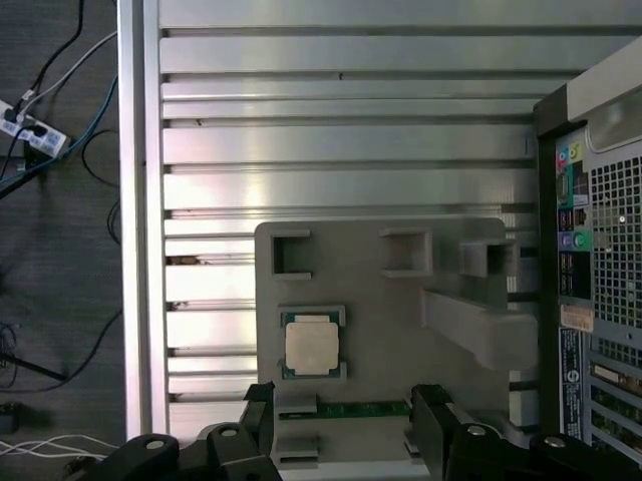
- How far from the camera would you say the point at 464,350 is?
- about 34.3 centimetres
- Checking: how far is the point at 422,212 from my camera right now?
- about 35.0 centimetres
- For the log: distance between the point at 422,212 and the point at 464,350?
- about 12.5 centimetres
- Roughly how much farther back than the point at 121,83 is the point at 14,295?
- about 80.8 centimetres
- Who is nearer to the camera, the point at 133,138 or the point at 434,430?
- the point at 434,430
- how far is it the point at 133,138 to the point at 121,83
- about 5.0 centimetres
- Find the distance between the point at 430,91 and the camera.
- about 34.9 centimetres
- Not the pixel distance, the real one: how far is the point at 14,295 from the point at 430,91?
- about 130.7 centimetres
